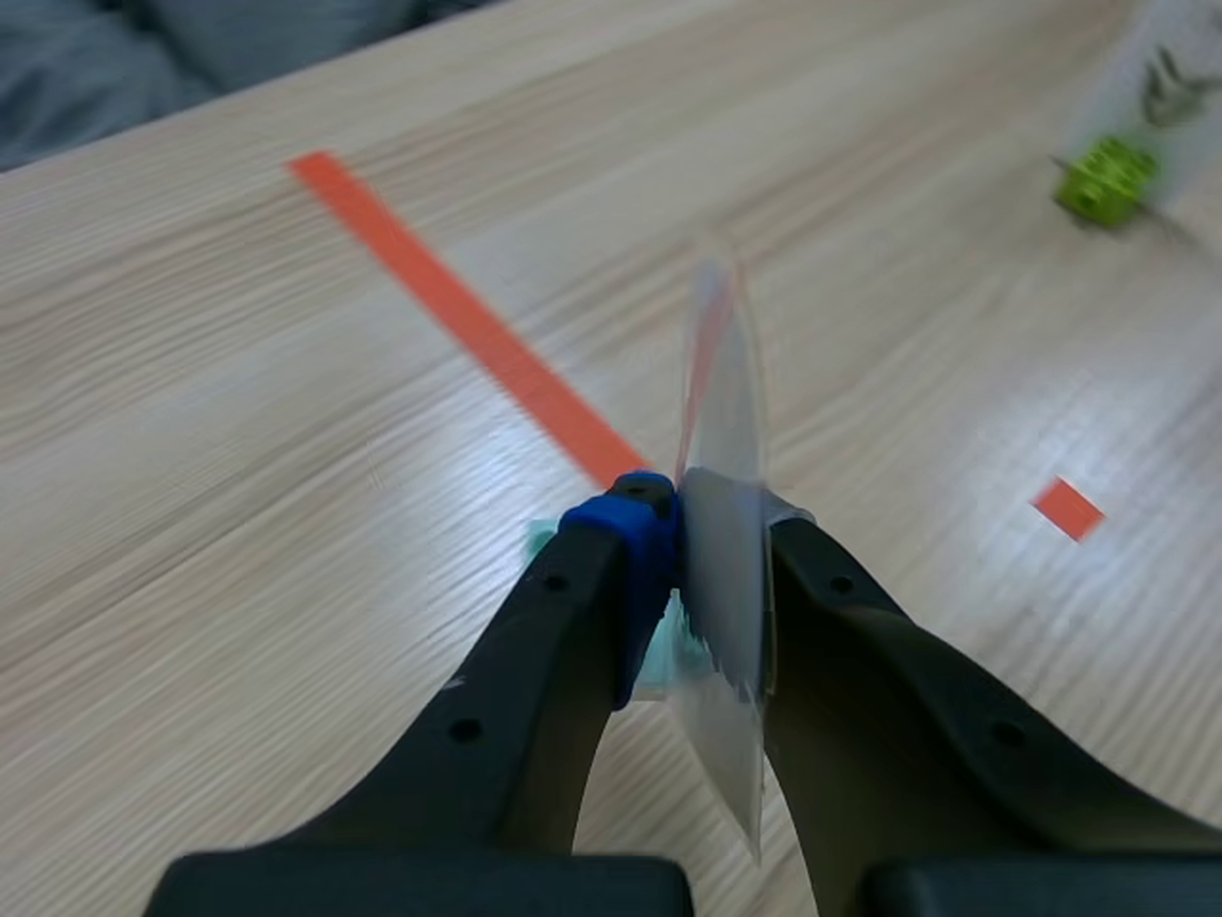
the small green holder width across (millimetres):
34
farthest of the small green holder and the card:
small green holder
